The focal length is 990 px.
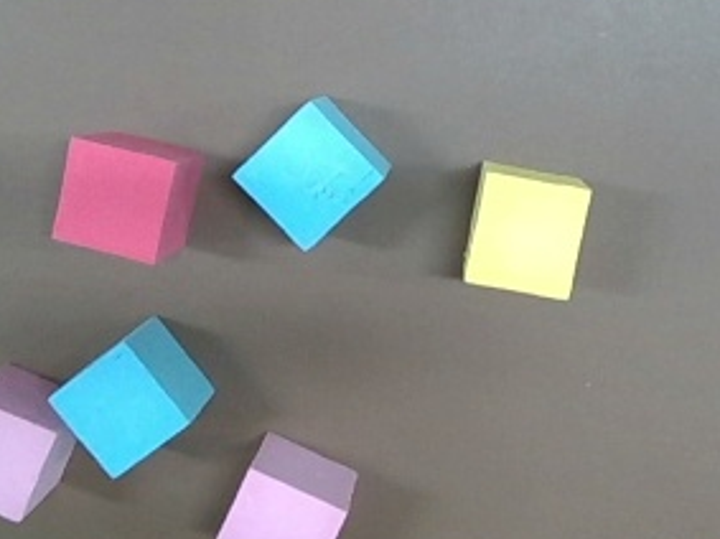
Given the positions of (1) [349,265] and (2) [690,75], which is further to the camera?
(1) [349,265]

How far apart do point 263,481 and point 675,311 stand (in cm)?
26.6

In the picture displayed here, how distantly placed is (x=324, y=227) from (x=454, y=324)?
0.12 meters

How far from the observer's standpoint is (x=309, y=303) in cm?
61.7

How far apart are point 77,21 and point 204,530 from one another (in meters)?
0.33

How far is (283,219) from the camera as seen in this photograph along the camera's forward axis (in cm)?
54.9

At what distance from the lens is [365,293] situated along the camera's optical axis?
2.007 feet

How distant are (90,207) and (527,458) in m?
0.30

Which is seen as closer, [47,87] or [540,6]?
[540,6]

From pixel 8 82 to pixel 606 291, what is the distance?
0.38 meters

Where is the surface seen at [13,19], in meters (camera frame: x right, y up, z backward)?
(-0.206, 0.151, -0.599)

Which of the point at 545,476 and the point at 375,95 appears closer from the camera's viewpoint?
the point at 375,95

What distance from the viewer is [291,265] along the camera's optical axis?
2.011 feet

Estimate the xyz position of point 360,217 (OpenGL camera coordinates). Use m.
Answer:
(0.001, 0.032, -0.602)

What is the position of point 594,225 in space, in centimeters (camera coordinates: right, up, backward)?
(14.2, 2.7, -58.6)

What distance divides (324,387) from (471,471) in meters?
0.11

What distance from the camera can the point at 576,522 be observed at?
62.8 centimetres

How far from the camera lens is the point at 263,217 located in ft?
2.00

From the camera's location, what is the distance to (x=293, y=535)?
1.930 feet

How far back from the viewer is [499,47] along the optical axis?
0.57m

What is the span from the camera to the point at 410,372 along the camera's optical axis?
0.62 metres
